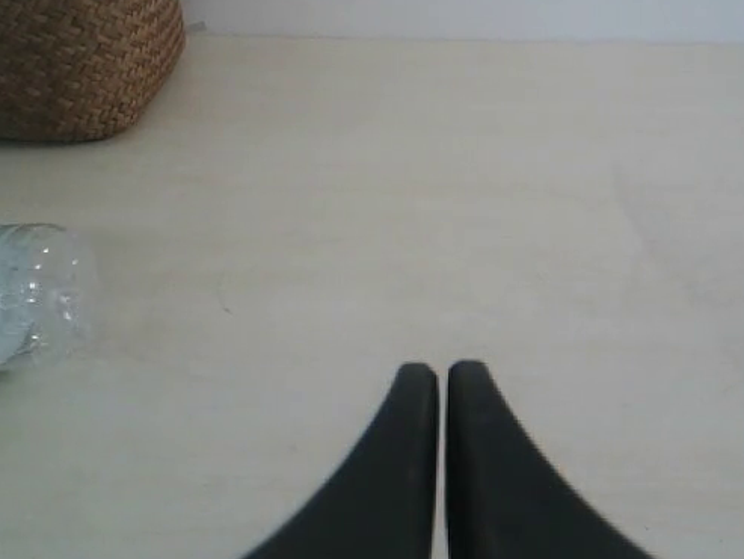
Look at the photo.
Query: I need to know whether the basket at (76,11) is less than 250 mm from the hand's fingertips. Reply YES or NO.
Result: NO.
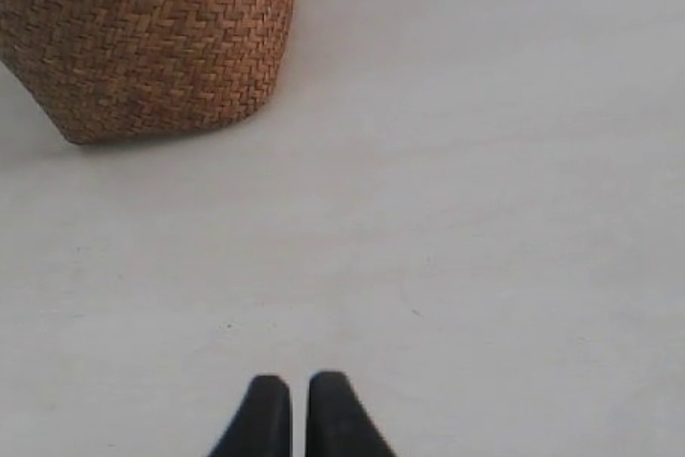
Query: I need to know whether the basket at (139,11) is less than 800 mm from the hand's fingertips. Reply YES or NO.
Result: YES.
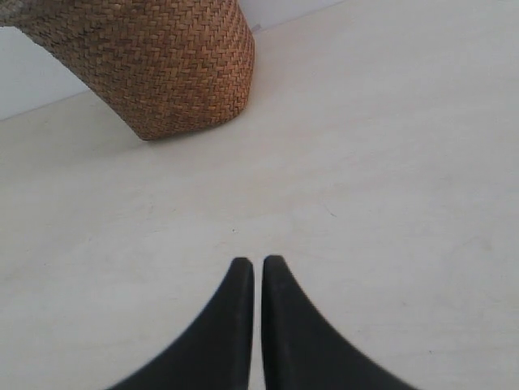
Query: I need to know whether the basket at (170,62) is less than 700 mm from the hand's fingertips. Reply YES or NO.
Result: YES.
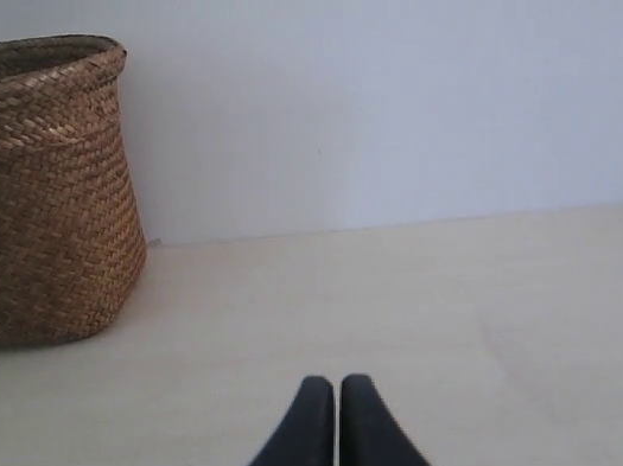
Query: I need to know whether the basket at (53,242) is less than 210 mm from the hand's fingertips. Reply YES or NO.
Result: NO.
